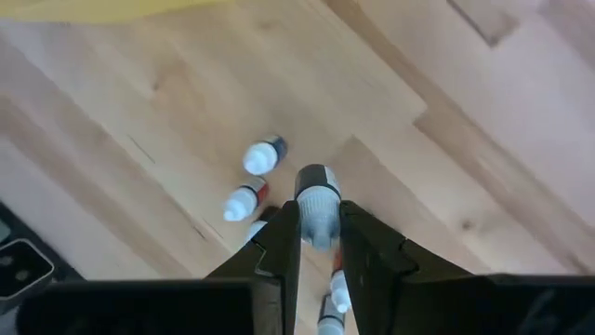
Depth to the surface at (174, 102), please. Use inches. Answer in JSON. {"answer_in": 9}
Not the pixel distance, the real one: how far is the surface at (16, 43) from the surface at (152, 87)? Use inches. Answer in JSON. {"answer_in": 5}
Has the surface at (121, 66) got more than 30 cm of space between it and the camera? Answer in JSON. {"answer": false}
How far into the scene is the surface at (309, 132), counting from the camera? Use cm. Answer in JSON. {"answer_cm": 20}
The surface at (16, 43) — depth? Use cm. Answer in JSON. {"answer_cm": 23}
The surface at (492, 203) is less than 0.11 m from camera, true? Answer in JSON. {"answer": false}
